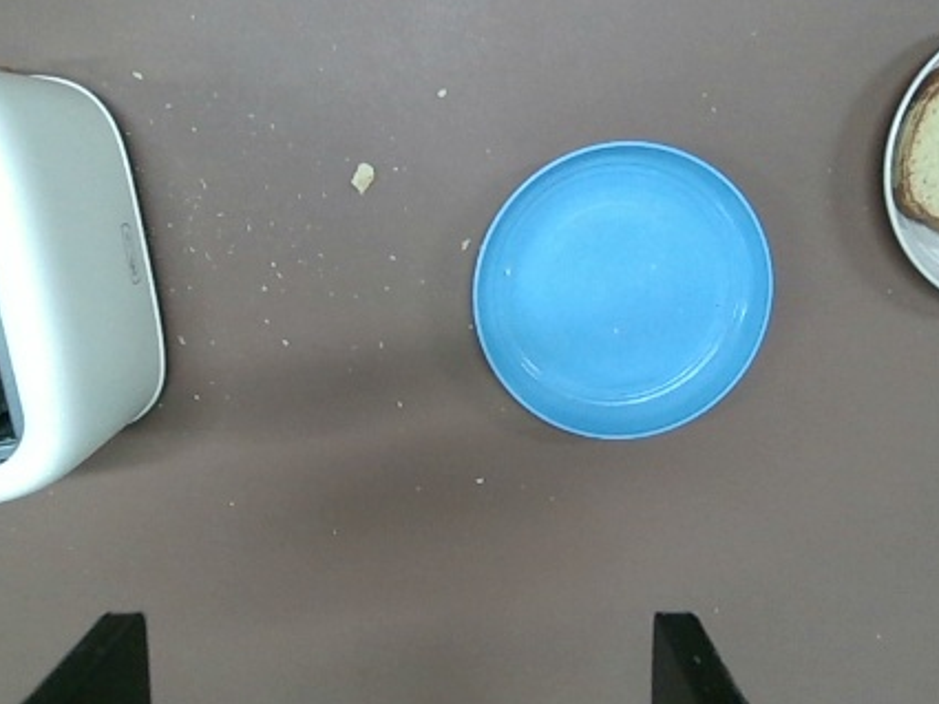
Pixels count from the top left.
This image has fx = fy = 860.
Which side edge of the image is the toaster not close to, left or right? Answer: right
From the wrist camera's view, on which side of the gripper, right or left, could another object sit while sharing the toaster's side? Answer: left
